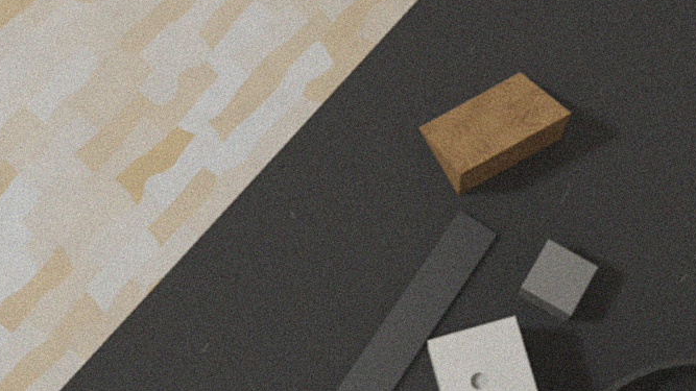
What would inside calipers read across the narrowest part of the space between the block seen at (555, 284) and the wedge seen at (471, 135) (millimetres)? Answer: 54
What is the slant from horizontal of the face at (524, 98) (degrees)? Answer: 49
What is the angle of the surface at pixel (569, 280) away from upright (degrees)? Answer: 90
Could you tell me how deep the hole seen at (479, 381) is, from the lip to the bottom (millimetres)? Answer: 6
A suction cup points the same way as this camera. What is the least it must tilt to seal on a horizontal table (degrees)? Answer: 13
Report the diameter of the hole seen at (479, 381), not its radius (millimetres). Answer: 9
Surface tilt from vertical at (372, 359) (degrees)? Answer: 90
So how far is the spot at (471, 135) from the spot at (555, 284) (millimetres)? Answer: 102
